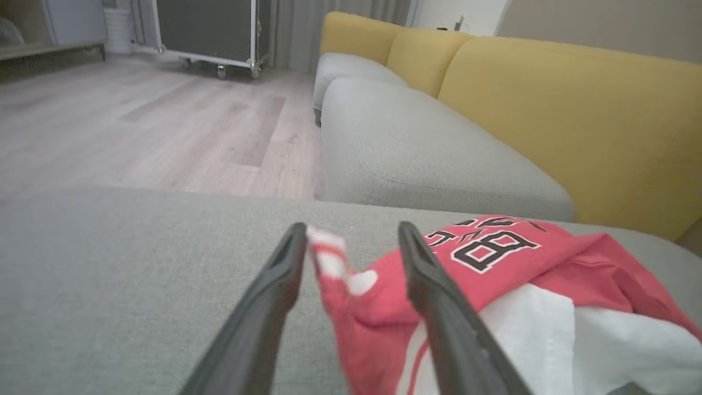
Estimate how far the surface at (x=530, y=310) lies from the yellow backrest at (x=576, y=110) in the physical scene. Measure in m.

0.794

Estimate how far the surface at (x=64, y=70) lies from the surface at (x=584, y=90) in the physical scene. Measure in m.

2.788

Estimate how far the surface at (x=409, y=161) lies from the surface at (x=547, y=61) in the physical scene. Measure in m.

0.671

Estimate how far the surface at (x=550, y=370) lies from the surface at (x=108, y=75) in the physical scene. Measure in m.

2.571

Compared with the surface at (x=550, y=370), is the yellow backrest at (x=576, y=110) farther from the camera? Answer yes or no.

yes

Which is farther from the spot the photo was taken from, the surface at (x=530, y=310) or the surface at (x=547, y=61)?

surface at (x=547, y=61)

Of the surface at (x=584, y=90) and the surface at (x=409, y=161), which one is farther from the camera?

surface at (x=584, y=90)

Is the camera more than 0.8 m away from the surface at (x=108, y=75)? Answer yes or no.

yes

